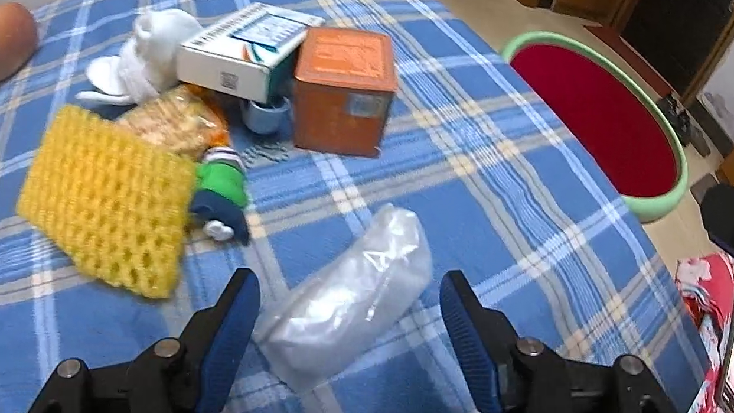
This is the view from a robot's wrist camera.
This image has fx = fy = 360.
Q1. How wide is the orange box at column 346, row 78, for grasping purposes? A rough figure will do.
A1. 4 centimetres.

